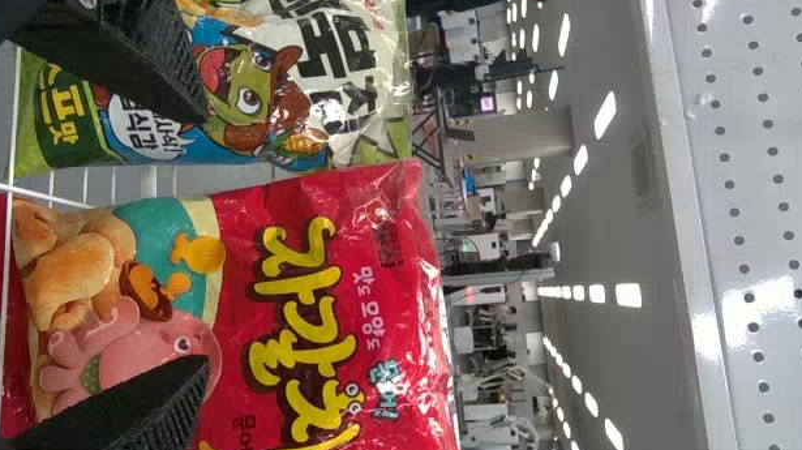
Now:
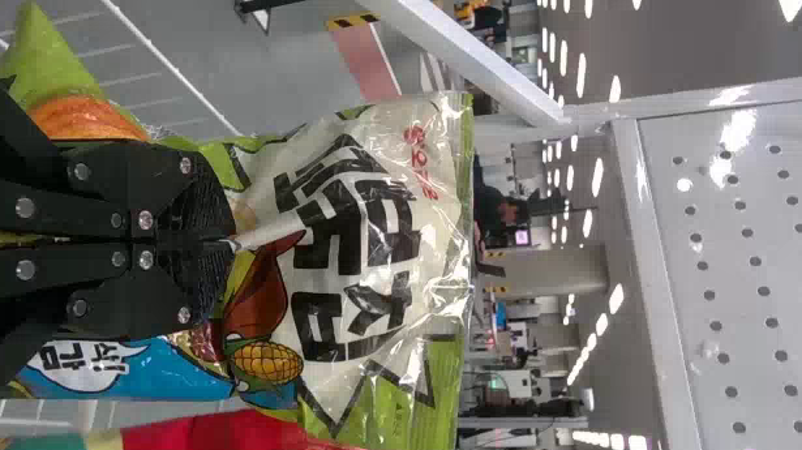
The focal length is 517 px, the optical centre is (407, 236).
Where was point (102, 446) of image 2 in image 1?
[196, 205]
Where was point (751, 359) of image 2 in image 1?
[738, 103]
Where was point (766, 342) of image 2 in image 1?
[751, 88]
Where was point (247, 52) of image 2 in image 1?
out of view
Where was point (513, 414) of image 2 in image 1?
[484, 270]
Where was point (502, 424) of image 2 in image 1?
[474, 281]
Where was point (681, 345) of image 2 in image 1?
[681, 96]
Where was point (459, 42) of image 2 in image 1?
out of view
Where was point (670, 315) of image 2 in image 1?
[673, 72]
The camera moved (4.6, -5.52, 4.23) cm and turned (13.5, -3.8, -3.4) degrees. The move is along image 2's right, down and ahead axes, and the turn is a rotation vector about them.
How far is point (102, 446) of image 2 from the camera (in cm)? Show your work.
In image 1: (196, 205)
Lens distortion: small
Without the rotation = (196, 205) rotated by (-13.5, 3.8, 3.4) degrees = (232, 316)
Parallax in x = 232 - 102 = 130 px
Pixels from centre = 232 - 407 = -175 px
Depth = (focal length * move right - pixels from centre * move ahead) / parallax = (517 * 4.6 - (-175) * 4.23) / 130 = (2378.2 - (-740.25)) / 130 = 3118.45 / 130 = 24.0 cm
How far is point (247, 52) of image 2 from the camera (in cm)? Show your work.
In image 1: out of view, so can't triangulate
Depth by eye ~ 248.8 cm
